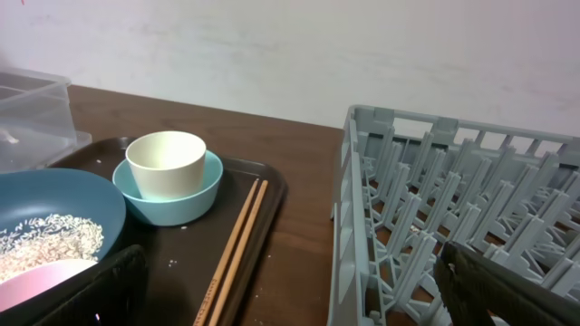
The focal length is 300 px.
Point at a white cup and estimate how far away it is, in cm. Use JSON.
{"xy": [166, 154], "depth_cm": 33.3}
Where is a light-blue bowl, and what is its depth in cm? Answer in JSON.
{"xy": [168, 213], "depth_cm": 30.9}
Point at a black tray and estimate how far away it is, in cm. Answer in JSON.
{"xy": [192, 245], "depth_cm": 30.5}
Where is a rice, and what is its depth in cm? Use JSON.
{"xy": [59, 238], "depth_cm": 28.7}
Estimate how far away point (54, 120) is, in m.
0.400
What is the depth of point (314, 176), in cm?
44.9
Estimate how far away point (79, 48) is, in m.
0.641
